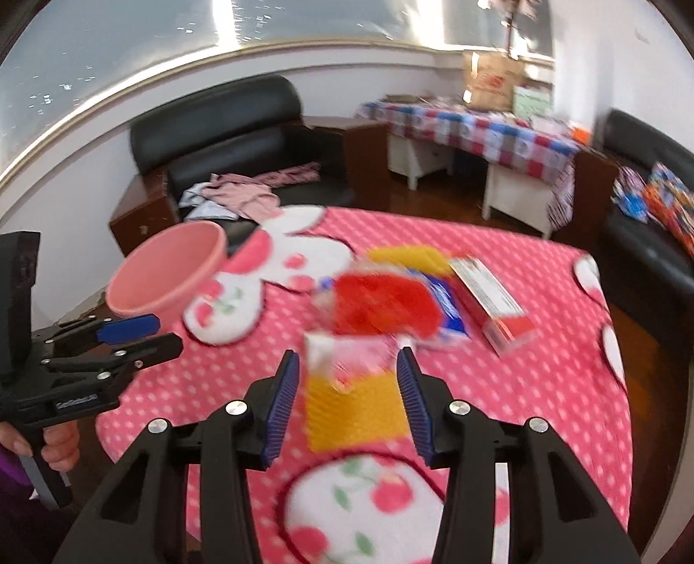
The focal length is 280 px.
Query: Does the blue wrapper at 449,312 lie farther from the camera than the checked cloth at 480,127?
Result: nope
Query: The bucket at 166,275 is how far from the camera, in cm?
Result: 46.1 cm
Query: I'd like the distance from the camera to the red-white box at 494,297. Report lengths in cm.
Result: 25.5 cm
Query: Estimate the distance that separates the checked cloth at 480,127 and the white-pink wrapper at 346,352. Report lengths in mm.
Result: 1279 mm
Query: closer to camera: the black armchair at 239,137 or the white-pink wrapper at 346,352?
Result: the white-pink wrapper
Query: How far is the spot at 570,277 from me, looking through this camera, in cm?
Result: 27.5 cm
